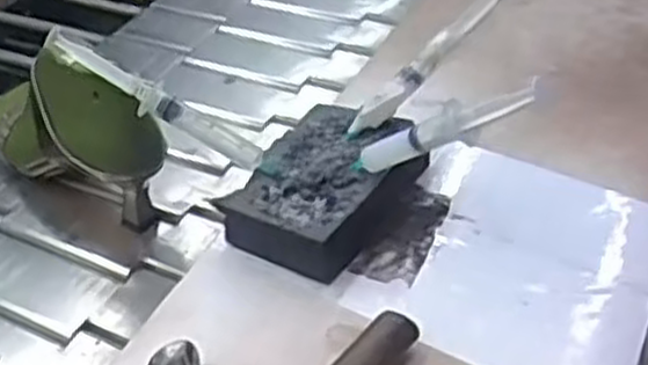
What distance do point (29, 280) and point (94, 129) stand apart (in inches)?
4.66

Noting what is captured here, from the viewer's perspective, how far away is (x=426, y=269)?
0.541 meters

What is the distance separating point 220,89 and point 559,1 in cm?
30.6

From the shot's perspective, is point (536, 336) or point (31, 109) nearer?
point (536, 336)

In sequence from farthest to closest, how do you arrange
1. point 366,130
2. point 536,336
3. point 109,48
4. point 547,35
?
1. point 109,48
2. point 547,35
3. point 366,130
4. point 536,336

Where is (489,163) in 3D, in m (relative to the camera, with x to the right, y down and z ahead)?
(0.109, -0.013, 0.607)

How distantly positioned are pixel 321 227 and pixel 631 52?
328 millimetres

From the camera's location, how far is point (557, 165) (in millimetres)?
613

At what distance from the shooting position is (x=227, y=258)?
0.556 m

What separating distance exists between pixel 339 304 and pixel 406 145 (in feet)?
0.324

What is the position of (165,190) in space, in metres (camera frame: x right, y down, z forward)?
(-0.126, 0.006, 0.705)

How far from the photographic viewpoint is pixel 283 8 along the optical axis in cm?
92.7

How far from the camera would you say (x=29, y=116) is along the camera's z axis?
669 millimetres

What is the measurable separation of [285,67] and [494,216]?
323mm

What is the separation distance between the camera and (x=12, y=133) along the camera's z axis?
26.88 inches

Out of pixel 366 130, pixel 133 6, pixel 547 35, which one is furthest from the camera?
pixel 133 6

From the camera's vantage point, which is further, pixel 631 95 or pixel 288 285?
pixel 631 95

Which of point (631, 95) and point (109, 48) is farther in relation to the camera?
point (109, 48)

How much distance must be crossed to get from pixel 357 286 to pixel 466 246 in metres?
0.076

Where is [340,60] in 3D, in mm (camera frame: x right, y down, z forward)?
(15, -112, 831)

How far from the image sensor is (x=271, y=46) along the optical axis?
2.828 ft

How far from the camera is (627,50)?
71.8 centimetres

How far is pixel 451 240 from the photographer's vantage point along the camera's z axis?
0.560m
